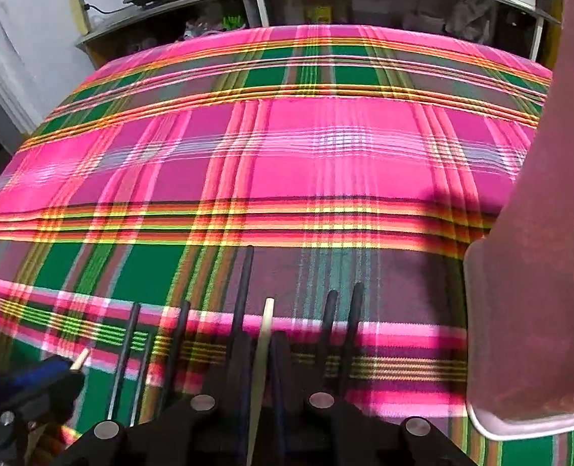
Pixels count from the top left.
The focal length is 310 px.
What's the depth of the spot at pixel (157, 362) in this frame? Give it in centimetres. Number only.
13
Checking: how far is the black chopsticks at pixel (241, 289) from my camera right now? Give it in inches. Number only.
6
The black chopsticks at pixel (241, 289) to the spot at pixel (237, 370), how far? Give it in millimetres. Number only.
55
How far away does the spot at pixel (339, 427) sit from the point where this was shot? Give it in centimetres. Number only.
7
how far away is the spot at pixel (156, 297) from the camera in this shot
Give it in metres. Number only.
0.14
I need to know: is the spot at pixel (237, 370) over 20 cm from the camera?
No.
